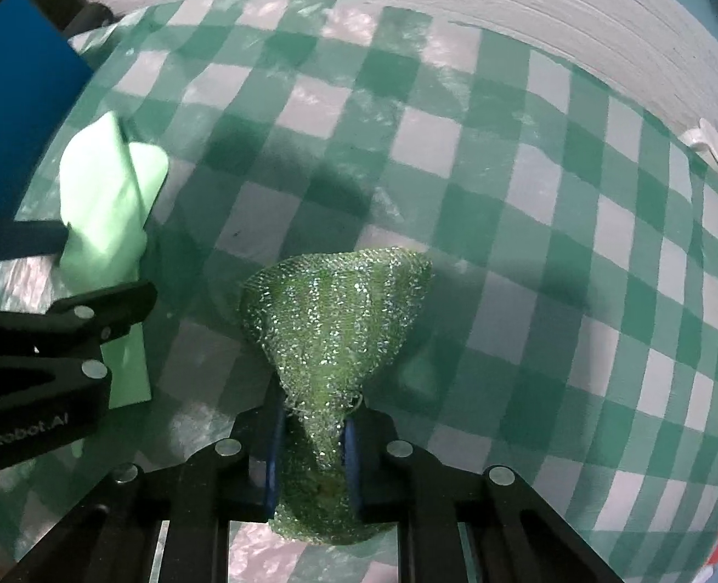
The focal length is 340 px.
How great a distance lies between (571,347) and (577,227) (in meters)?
0.058

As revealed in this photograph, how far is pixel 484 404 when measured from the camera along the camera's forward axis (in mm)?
130

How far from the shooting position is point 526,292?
0.453 ft

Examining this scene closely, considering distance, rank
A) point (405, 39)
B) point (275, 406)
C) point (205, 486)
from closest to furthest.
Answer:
point (205, 486)
point (275, 406)
point (405, 39)

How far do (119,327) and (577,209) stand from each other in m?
0.211

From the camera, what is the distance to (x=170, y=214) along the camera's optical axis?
134 mm

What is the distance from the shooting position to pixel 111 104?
134 mm

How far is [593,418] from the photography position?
0.129 metres

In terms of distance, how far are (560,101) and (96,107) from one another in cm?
26.5

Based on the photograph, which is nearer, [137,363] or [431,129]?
[137,363]

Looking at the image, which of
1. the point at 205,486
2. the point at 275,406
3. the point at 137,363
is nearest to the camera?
the point at 205,486

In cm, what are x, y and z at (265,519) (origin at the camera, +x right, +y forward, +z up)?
(-1.9, 5.9, -4.9)

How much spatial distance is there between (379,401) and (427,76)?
6.21 inches

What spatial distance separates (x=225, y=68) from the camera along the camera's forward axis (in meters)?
0.146

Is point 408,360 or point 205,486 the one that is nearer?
point 205,486

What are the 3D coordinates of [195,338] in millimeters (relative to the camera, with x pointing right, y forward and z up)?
(-66, 126, -19)

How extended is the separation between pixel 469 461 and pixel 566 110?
0.595ft

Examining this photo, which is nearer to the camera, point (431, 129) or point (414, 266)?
point (414, 266)

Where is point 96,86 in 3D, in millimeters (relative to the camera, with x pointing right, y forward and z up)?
(-162, 138, 136)

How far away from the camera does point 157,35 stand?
143mm

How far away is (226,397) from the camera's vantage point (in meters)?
0.122

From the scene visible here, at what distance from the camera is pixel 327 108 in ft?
0.481

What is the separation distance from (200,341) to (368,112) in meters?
0.129
